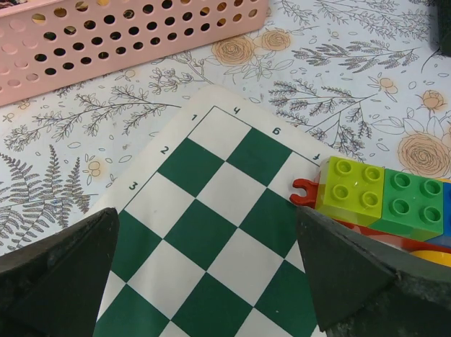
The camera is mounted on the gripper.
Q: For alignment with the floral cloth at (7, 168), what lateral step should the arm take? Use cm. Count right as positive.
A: -15.7
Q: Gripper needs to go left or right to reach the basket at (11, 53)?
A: left
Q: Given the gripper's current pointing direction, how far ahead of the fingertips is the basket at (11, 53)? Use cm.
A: 13.0
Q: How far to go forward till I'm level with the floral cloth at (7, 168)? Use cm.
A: 7.9
